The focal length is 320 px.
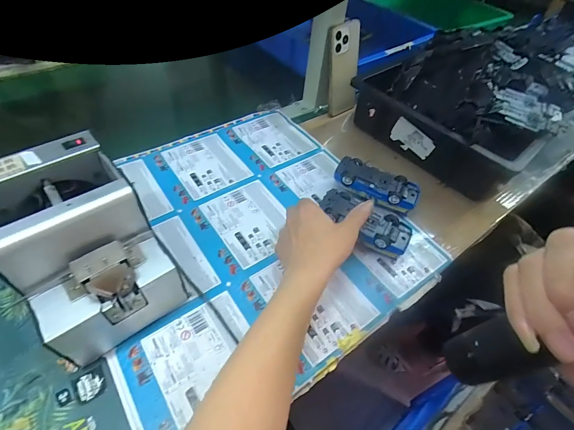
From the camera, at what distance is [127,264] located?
1.010ft

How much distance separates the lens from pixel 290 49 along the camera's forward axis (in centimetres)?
76.4

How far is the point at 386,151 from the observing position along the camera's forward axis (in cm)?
61.8

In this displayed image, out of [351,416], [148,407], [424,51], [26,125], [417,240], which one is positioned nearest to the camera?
[148,407]

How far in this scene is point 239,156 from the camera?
1.864 feet

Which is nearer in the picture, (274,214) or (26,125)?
(274,214)

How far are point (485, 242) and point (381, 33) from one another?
0.691 m

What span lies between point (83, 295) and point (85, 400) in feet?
0.361

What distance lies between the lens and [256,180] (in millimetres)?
531

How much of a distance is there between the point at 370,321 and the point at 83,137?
1.269 feet

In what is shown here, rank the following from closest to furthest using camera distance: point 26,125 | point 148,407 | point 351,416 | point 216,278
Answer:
1. point 148,407
2. point 216,278
3. point 351,416
4. point 26,125

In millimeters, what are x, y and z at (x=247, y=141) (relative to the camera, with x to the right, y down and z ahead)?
(-75, -138, 599)

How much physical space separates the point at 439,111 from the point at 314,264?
367mm

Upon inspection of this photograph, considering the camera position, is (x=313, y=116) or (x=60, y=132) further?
(x=60, y=132)

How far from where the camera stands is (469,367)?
21.6 centimetres

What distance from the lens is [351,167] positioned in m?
0.503

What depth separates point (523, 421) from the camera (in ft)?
1.369

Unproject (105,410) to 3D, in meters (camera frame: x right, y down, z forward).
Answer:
(-0.178, 0.192, 0.312)

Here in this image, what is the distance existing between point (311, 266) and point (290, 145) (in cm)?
32.6

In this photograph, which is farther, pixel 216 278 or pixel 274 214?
pixel 274 214

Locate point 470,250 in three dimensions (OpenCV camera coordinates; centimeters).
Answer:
(52.8, 10.3, 91.5)

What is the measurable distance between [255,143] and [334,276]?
0.305 m

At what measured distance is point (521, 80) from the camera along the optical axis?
603 millimetres
